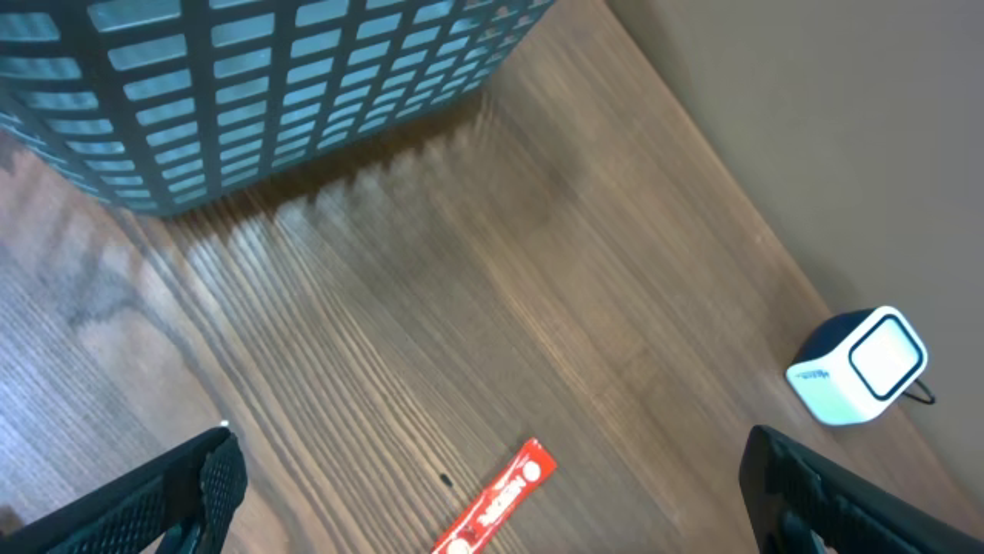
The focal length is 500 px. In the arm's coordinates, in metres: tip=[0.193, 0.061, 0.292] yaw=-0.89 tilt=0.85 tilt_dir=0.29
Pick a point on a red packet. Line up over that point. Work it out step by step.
Red packet: at (531, 467)
Spot straight below the gripper: (321, 442)
Offset right in the image ≈ 0.170 m
Offset up in the image ≈ -0.019 m
Image right, in the arm's axes = (cos(yaw), sin(yaw)) = (cos(-0.89), sin(-0.89)) = (0.629, -0.777)
Image up, in the arm's axes = (-sin(yaw), cos(yaw)) = (0.777, 0.629)
Move = offset right × image right + offset up × image up = 0.170 × (0.629, -0.777) + (-0.019) × (0.777, 0.629) = (0.092, -0.144) m
Goal = tip + move = (0.193, 0.061) + (0.092, -0.144) = (0.285, -0.083) m
Distance to move = √(0.092² + (-0.144)²) = 0.171 m
Lined up before the move (within 0.02 m)? 0.171 ≥ 0.02, so no
